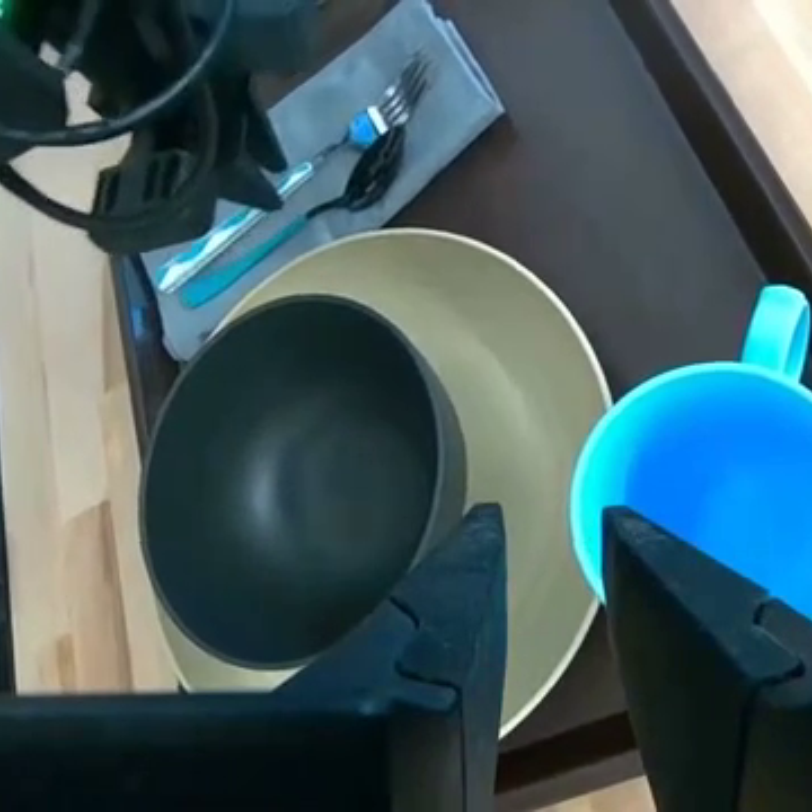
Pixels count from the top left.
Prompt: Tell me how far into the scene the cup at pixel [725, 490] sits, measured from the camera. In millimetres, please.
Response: 265mm

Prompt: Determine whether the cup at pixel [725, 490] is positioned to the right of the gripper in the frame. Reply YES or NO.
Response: YES

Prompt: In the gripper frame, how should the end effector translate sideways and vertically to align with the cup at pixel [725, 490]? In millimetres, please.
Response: right: 73mm, down: 65mm

